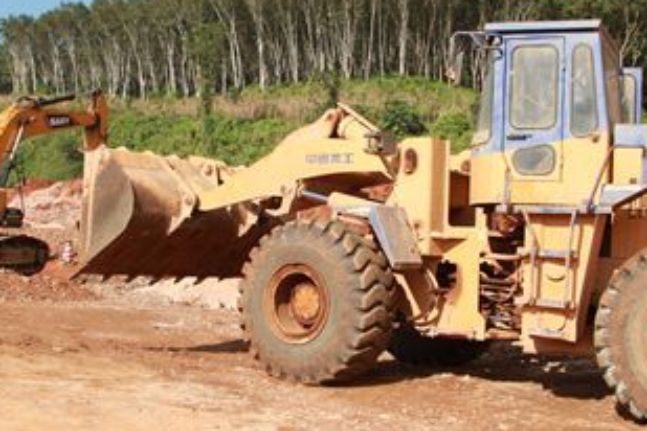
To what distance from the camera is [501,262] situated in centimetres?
851

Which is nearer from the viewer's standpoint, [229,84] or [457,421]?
[457,421]

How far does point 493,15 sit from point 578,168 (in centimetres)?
5187

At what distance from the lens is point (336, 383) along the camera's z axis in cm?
864

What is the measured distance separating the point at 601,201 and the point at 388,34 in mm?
55462

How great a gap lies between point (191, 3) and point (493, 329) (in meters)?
58.1

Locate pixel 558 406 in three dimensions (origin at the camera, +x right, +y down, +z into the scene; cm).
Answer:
(176, 144, 819)

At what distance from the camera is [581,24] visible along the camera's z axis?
8.30 m

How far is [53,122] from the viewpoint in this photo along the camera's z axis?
56.7 feet

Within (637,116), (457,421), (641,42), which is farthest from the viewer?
(641,42)

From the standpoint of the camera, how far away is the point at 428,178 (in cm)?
870

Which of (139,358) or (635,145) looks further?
(139,358)

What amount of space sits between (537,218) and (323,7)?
178 feet

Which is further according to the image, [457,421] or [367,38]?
[367,38]

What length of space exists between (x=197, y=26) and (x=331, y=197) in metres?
55.5

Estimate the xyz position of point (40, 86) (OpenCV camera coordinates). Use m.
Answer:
(-20.74, -9.45, 78.27)

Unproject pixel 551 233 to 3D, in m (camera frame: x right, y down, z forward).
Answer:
(1.74, 0.13, 8.25)

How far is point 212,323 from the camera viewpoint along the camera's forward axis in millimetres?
13139

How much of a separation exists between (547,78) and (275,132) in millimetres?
37338

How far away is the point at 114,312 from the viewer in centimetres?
1404

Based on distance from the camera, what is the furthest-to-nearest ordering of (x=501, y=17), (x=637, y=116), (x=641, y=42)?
(x=501, y=17), (x=641, y=42), (x=637, y=116)

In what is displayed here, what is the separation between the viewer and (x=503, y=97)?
27.8ft

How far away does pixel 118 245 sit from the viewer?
31.6 feet
